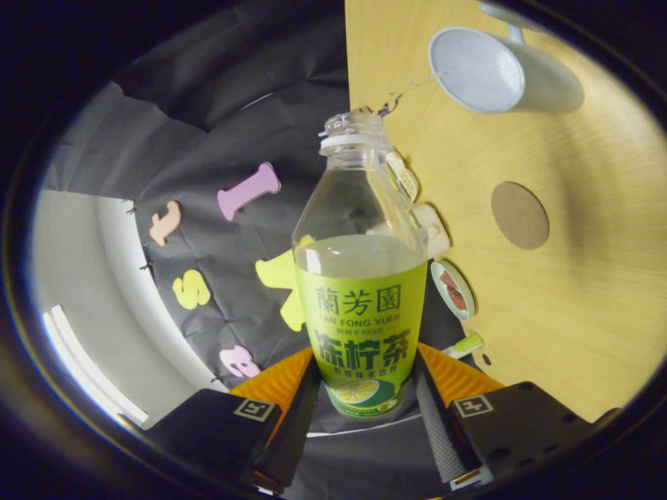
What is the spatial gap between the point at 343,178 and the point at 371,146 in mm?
23

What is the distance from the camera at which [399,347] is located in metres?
0.090

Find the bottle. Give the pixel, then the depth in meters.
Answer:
[360, 278], 0.079 meters

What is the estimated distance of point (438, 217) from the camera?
1.745 feet

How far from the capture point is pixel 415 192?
0.570 metres

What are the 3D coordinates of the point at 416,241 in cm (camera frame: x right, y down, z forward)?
(3.3, -0.4, 8.5)

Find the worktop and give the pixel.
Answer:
[611,278]

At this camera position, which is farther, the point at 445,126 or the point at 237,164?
the point at 237,164

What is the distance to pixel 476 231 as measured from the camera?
0.398 meters

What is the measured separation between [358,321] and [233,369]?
52.95 inches

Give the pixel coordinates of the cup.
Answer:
[496,69]

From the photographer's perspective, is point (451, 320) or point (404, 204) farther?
point (451, 320)

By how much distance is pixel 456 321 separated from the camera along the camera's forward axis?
72.5 cm

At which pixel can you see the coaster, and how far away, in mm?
(519,215), 229 mm

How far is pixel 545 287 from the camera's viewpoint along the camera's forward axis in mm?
212

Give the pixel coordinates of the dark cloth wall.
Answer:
[215,104]

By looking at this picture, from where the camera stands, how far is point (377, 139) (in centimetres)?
8.9

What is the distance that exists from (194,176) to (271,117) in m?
0.474

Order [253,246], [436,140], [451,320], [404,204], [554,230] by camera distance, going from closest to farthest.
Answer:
1. [404,204]
2. [554,230]
3. [436,140]
4. [451,320]
5. [253,246]

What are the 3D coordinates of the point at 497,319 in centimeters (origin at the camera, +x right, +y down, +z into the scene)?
(42.8, 21.3, 44.7)

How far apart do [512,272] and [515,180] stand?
21.1 centimetres

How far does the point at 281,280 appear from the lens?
863 mm
